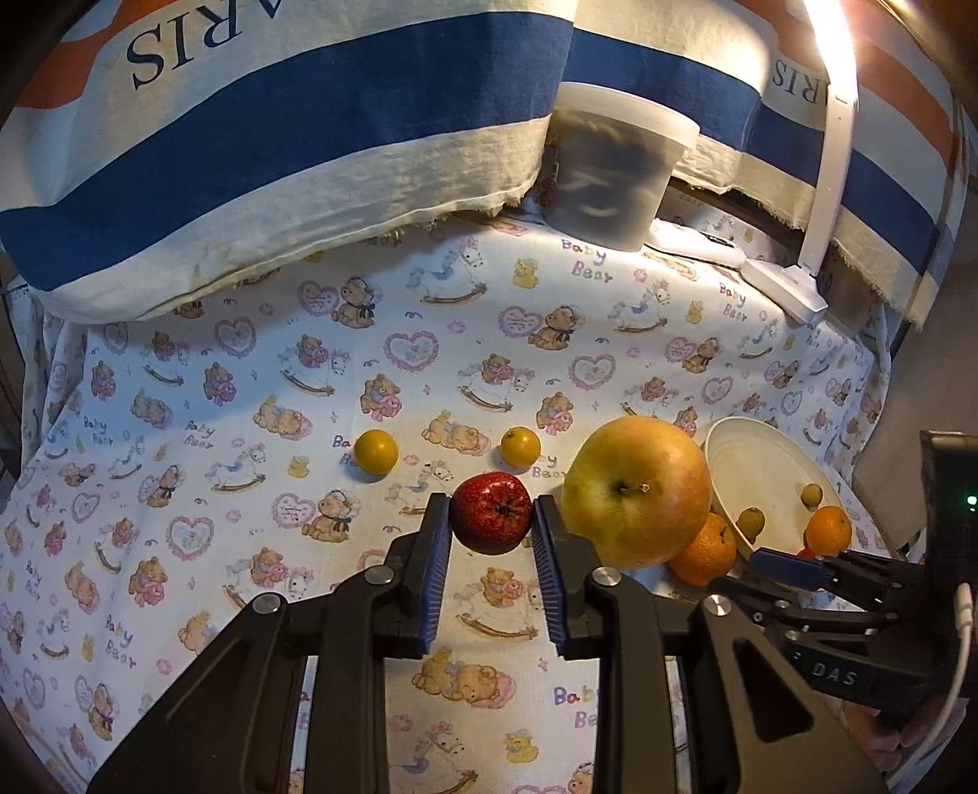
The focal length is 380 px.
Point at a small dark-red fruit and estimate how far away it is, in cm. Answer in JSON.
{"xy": [490, 512], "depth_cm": 10.8}
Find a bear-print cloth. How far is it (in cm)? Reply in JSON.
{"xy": [244, 427], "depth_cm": 24.0}
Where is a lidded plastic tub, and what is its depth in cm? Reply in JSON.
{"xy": [611, 164], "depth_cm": 18.9}
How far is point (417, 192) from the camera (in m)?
0.16
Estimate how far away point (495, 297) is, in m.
0.23
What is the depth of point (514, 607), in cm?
18.3
